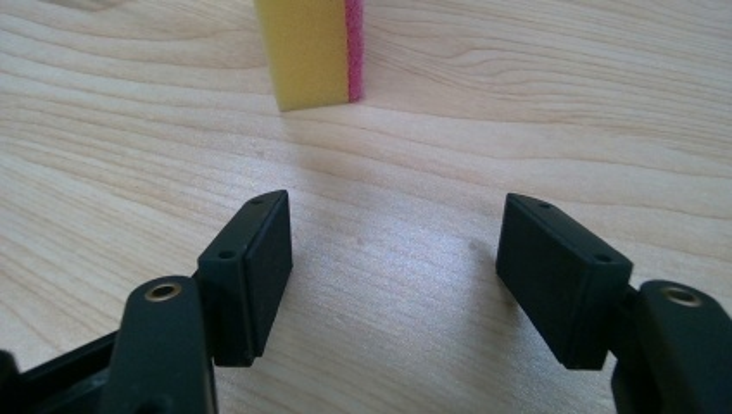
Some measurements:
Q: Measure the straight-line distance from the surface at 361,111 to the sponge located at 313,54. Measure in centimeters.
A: Just about 2.8 centimeters.
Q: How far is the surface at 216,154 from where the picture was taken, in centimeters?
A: About 12.7 centimeters.
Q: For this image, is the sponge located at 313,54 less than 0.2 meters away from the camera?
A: yes
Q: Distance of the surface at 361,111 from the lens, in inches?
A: The camera is 5.4 inches from the surface at 361,111.
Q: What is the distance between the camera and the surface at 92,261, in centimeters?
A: About 10.9 centimeters from the camera.
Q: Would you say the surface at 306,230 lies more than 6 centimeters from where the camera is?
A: yes
